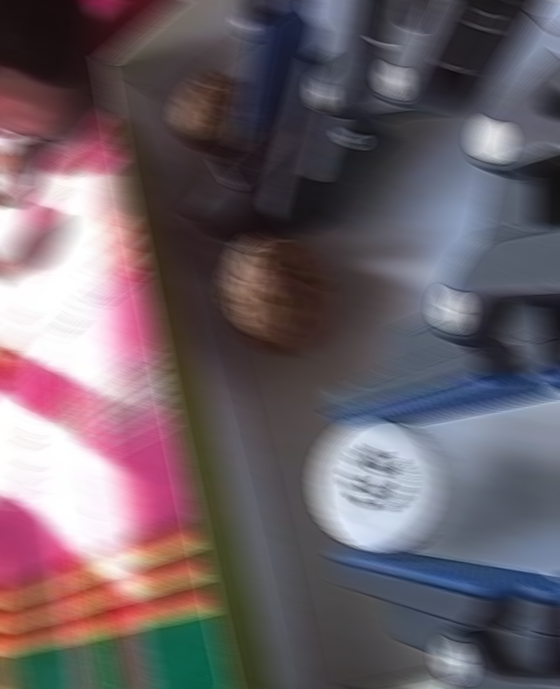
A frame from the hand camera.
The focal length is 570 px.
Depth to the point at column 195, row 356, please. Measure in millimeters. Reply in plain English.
The range from the camera to the point at column 195, row 356 is 155 mm.
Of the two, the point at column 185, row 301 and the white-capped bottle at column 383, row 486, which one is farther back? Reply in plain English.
Given the point at column 185, row 301 and the white-capped bottle at column 383, row 486, the farther one from the lens is the point at column 185, row 301.
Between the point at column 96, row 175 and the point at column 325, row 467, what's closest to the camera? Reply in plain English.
The point at column 96, row 175 and the point at column 325, row 467 differ in depth, and the closer of them is the point at column 325, row 467.
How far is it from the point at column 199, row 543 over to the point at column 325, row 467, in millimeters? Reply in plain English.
The distance separating the point at column 199, row 543 and the point at column 325, row 467 is roughly 34 mm.
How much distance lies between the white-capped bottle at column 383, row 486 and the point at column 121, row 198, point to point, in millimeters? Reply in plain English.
As the crow flies, the white-capped bottle at column 383, row 486 to the point at column 121, row 198 is 177 mm.
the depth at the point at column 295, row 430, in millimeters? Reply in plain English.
In camera coordinates, the point at column 295, row 430 has a depth of 155 mm.
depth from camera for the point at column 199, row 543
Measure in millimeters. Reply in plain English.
The photo places the point at column 199, row 543 at a depth of 122 mm.
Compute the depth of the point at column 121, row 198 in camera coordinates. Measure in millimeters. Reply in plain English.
The z-distance from the camera to the point at column 121, row 198 is 233 mm.
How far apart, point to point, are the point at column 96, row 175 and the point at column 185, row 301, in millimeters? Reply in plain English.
distance from the point at column 96, row 175 to the point at column 185, row 301 is roughly 123 mm
